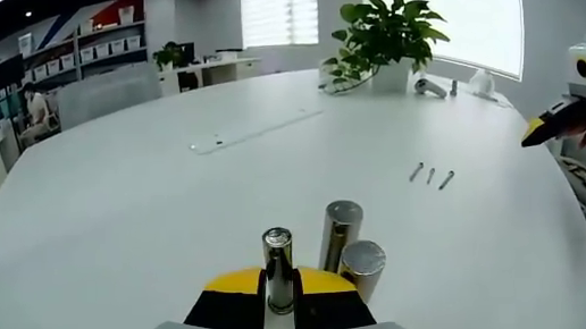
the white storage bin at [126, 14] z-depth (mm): 3404
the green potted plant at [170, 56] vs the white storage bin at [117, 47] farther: white storage bin
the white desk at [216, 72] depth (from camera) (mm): 3348
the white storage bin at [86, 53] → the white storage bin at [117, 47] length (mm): 656
